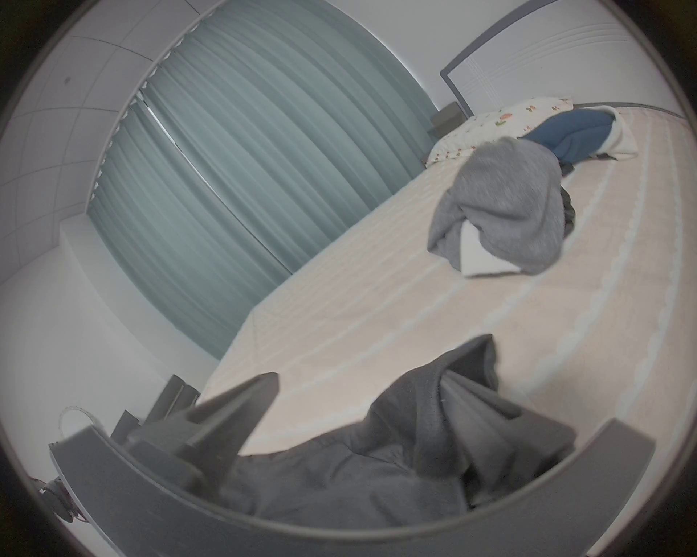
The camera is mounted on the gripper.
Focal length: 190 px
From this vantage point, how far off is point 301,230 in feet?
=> ~4.5 feet
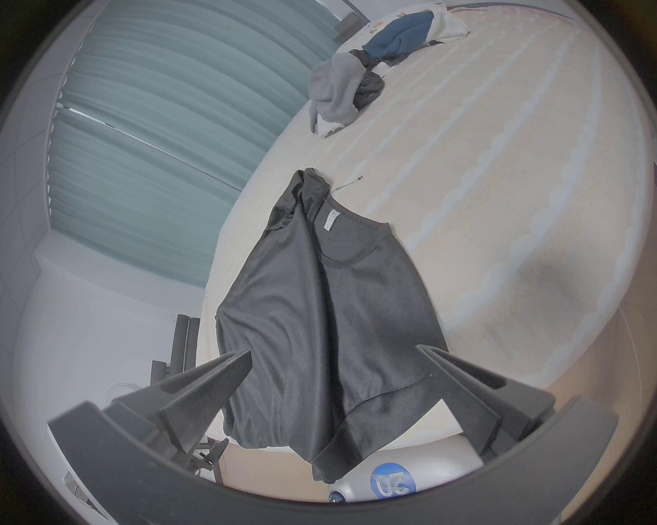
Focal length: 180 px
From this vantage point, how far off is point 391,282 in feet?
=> ~0.5 feet
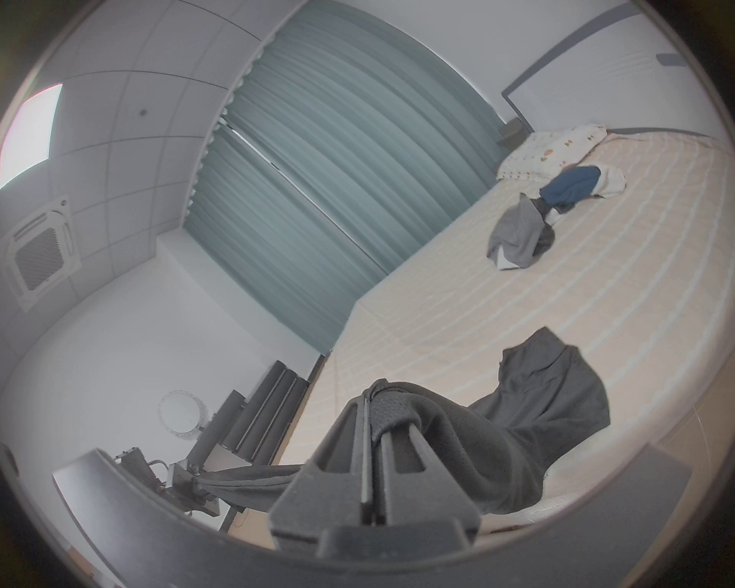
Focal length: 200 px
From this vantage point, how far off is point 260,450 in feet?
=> ~5.1 feet
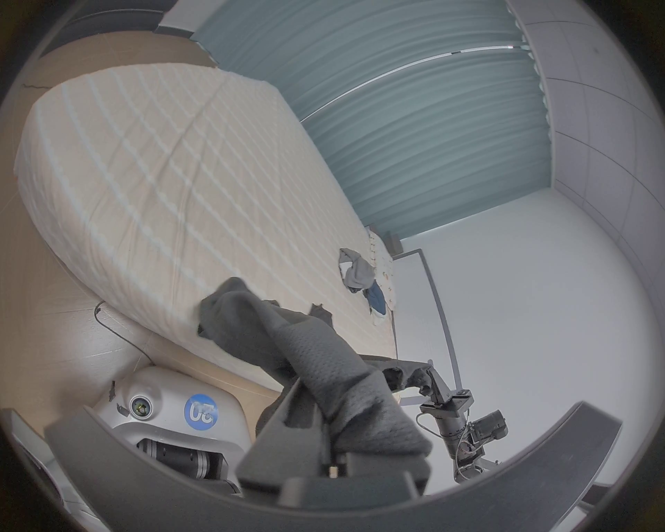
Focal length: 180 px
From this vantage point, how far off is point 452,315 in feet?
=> ~4.1 feet
